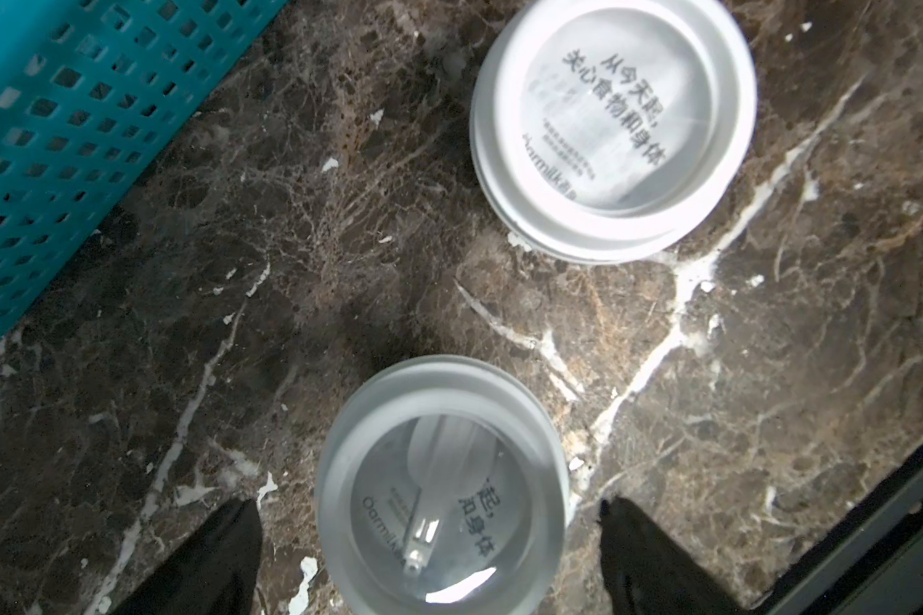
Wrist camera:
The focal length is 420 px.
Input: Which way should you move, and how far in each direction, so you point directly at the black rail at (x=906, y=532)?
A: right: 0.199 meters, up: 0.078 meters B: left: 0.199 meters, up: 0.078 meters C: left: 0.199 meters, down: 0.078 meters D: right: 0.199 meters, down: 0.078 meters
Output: D
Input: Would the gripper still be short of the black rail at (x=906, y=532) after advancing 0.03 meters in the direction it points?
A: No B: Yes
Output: B
